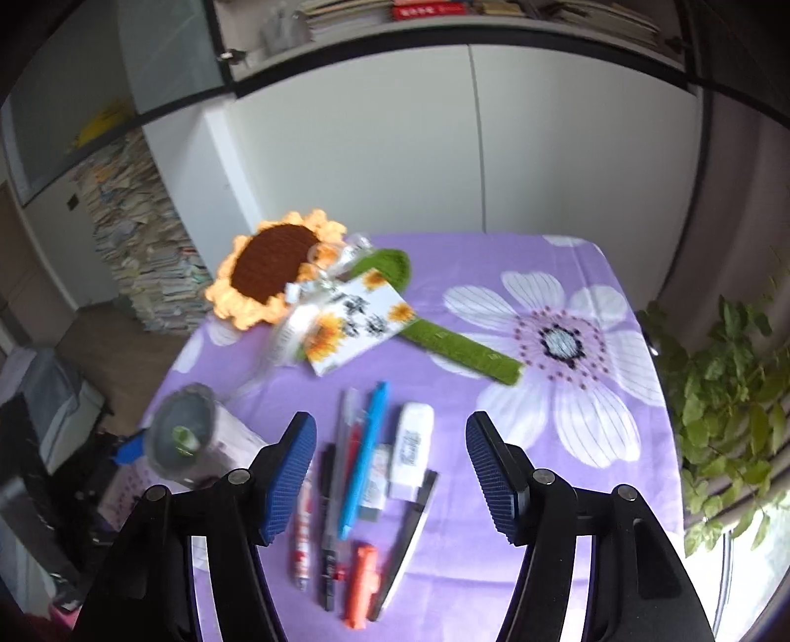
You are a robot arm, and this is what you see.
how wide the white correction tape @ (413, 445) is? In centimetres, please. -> 2.8
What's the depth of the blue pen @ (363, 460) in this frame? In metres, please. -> 0.219
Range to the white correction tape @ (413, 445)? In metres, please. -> 0.216
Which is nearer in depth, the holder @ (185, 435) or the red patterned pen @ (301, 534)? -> holder
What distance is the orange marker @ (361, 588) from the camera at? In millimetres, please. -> 152
